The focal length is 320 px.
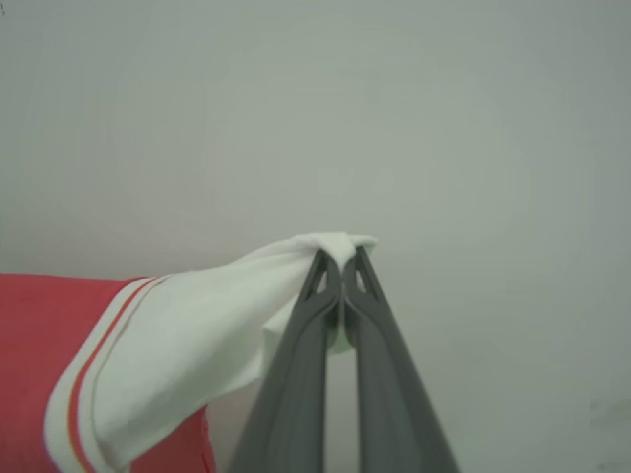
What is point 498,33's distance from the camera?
0.860 feet

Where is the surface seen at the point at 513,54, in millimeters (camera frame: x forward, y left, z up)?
(263, -173, 159)

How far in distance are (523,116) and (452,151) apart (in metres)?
0.069

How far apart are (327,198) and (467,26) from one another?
0.640 feet

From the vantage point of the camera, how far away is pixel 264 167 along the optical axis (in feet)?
1.038

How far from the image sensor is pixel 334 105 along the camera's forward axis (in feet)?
0.951

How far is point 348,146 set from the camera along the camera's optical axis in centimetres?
29.7

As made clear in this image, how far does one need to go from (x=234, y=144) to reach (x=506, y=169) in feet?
0.858

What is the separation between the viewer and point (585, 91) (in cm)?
26.1

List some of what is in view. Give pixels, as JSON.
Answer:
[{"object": "garment", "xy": [181, 341]}]

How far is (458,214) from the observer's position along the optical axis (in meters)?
0.309

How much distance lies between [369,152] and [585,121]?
0.647ft

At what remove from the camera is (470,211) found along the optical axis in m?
0.307

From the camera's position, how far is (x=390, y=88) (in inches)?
11.11

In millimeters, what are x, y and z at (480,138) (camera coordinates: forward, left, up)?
(283, -152, 91)
